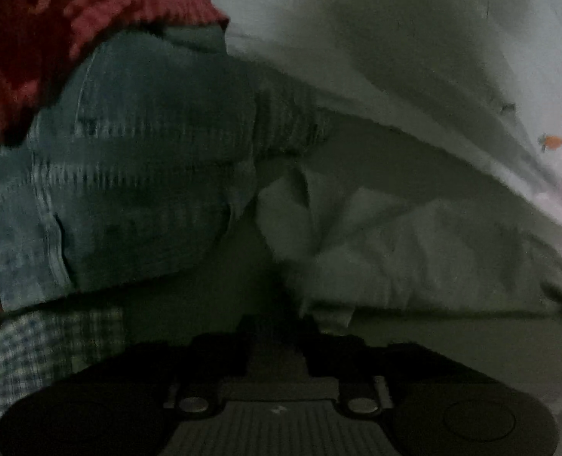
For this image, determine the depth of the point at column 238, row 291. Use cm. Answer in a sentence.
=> The range from the camera to the point at column 238, row 291 is 20.3 centimetres.
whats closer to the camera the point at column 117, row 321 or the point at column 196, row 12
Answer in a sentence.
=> From the camera's viewpoint, the closer of the point at column 117, row 321 and the point at column 196, row 12 is the point at column 117, row 321.
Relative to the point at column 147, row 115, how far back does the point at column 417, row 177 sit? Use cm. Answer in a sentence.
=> Relative to the camera, the point at column 417, row 177 is deeper than the point at column 147, row 115 by 18.5 centimetres.
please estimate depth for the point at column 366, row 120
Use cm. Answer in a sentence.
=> From the viewpoint of this photo, the point at column 366, row 120 is 49.4 centimetres away.
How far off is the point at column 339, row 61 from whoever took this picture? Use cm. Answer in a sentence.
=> The scene depth at the point at column 339, row 61 is 44.1 centimetres.
